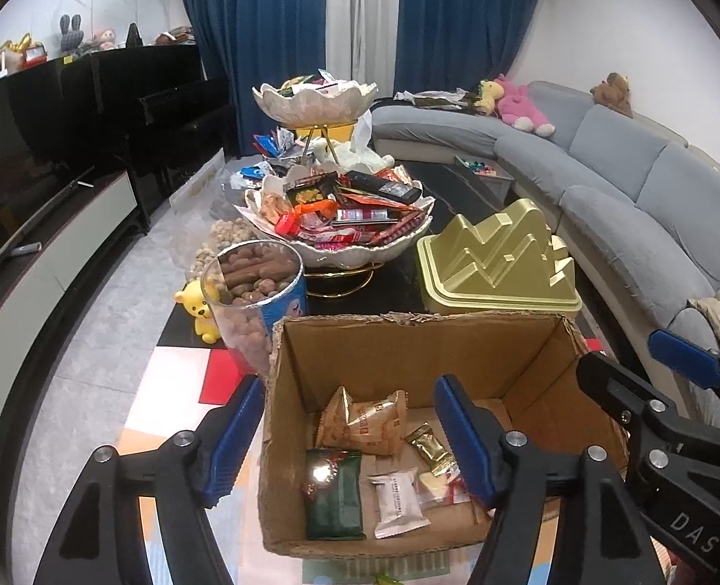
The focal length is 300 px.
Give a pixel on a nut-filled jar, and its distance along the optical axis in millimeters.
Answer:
[260,286], 295 millimeters

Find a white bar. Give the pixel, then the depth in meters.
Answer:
[397, 498], 0.209 meters

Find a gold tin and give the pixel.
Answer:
[496, 267]

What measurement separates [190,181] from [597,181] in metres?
1.634

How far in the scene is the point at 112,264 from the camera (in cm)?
113.4

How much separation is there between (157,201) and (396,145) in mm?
1538

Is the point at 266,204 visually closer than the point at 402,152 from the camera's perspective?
Yes

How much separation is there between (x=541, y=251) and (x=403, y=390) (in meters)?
0.204

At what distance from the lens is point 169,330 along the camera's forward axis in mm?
371

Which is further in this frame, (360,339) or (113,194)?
(113,194)

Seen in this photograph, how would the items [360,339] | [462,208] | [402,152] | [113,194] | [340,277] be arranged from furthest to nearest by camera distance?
[402,152]
[113,194]
[462,208]
[340,277]
[360,339]

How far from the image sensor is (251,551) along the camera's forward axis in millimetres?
185

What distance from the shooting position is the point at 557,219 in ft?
3.563

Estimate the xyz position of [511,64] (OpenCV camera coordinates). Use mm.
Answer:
(1336, -1985, 1820)

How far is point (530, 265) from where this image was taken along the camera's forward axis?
27.7cm

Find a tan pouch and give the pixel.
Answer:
[363,422]

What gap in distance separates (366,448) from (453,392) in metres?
0.181

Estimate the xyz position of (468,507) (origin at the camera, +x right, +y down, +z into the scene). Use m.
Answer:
(0.104, 0.200, 0.217)

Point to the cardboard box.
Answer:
[422,345]

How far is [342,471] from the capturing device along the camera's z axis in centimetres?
23.0

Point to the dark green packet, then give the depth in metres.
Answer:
(332, 503), 0.210 metres

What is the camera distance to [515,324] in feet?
0.714

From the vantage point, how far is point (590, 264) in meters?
0.898
